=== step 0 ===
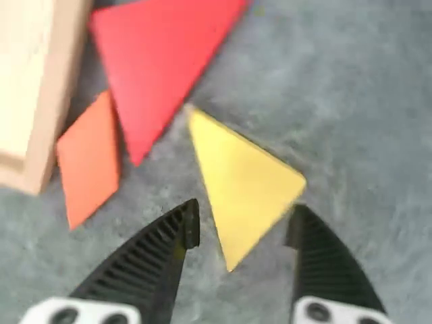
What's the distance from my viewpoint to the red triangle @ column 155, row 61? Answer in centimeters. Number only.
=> 13.1
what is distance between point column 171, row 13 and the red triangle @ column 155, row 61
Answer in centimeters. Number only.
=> 2.0
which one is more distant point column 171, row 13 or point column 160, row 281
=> point column 171, row 13
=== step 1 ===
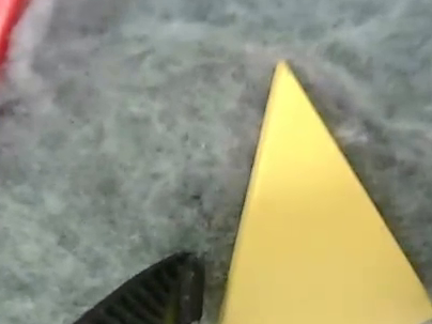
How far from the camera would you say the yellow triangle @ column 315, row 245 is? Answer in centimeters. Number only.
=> 10.5
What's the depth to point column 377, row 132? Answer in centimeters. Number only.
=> 10.1
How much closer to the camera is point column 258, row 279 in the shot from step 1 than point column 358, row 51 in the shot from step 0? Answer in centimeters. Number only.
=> 3.2
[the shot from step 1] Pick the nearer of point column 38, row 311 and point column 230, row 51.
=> point column 230, row 51
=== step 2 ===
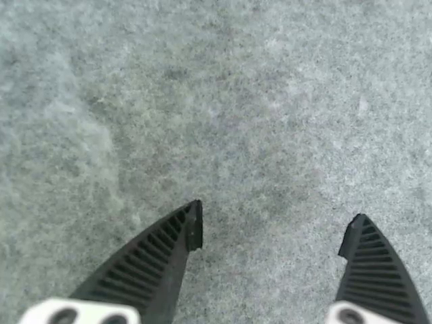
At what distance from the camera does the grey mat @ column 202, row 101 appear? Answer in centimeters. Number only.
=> 14.5
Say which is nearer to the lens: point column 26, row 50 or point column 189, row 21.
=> point column 26, row 50
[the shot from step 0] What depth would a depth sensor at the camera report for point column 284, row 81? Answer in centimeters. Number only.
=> 14.3
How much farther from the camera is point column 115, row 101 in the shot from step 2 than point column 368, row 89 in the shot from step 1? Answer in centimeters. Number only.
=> 3.6
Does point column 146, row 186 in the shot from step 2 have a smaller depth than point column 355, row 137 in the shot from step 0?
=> yes
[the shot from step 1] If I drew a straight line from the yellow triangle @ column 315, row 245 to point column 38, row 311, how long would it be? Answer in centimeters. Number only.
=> 7.1
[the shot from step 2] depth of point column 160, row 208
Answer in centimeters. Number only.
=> 13.5
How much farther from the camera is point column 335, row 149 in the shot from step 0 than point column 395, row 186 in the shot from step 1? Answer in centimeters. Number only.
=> 5.1
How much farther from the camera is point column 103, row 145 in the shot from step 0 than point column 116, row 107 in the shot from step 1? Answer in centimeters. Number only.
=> 4.0
